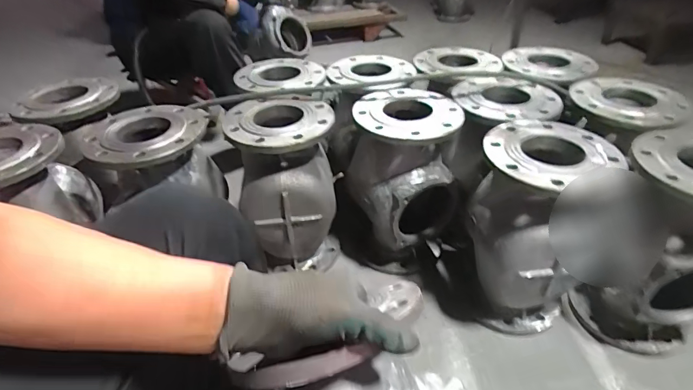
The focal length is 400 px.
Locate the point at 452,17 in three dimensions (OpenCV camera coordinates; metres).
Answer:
(0.625, -1.051, 2.372)

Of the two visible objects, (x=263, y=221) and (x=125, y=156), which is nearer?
(x=125, y=156)

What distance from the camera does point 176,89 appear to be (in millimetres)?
1544

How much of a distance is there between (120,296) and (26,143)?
25.00 inches

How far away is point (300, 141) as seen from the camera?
2.370ft

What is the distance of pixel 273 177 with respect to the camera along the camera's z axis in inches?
29.96

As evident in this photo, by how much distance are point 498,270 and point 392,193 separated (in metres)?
0.236

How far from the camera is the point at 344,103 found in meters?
0.964

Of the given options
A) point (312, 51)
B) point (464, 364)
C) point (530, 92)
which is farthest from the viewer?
point (312, 51)

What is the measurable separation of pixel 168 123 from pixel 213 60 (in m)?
0.378

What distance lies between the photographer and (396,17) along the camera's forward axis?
2.386 meters

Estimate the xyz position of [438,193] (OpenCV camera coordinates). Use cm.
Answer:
(18.8, -0.4, 82.3)

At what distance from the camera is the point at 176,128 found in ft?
2.490

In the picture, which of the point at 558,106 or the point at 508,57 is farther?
the point at 508,57

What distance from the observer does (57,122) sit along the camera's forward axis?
2.774ft

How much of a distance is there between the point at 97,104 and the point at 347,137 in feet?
1.784

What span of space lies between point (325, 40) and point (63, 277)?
2202 mm

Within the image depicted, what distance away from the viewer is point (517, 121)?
75.0cm

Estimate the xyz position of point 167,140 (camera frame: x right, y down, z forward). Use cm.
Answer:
(-32.2, -9.9, 72.1)

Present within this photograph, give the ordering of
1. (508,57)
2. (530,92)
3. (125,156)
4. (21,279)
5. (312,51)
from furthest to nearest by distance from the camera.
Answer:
(312,51), (508,57), (530,92), (125,156), (21,279)

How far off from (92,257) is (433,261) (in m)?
0.800

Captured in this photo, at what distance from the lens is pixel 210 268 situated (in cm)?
32.0

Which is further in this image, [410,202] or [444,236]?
[444,236]
